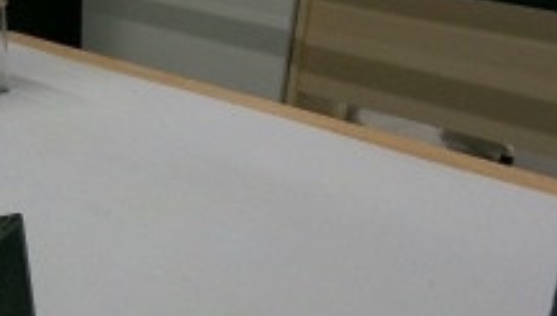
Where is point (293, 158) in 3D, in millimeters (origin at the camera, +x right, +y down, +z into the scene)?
(11, 1, 408)

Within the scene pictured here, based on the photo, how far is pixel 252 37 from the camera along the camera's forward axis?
1.59m

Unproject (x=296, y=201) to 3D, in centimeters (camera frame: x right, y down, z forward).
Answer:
(1.1, 2.7, 34.5)

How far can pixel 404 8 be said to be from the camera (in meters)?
1.42

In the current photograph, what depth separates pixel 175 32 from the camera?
170.0 cm

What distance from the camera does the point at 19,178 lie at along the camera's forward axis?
0.33 metres

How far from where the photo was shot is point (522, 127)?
55.08 inches

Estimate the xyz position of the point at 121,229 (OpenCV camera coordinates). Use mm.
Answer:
(-83, 38, 290)

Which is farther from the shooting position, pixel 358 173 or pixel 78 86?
pixel 78 86

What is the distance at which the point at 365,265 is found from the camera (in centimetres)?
29.1

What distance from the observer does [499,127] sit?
142.4 cm

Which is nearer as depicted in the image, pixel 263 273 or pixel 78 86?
pixel 263 273

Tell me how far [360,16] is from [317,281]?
4.228 feet

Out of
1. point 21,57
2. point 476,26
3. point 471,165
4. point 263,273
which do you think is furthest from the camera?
point 476,26

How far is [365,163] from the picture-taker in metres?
0.41

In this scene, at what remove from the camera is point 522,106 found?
4.537ft

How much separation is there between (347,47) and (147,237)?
130.1 centimetres

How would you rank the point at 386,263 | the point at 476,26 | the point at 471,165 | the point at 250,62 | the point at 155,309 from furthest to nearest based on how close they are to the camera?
the point at 250,62, the point at 476,26, the point at 471,165, the point at 386,263, the point at 155,309

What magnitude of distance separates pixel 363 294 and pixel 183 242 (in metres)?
0.09

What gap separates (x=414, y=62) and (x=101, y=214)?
1265mm

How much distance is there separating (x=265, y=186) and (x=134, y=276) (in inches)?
4.96

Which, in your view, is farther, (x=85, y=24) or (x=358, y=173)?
(x=85, y=24)

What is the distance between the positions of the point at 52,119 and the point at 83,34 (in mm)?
1554
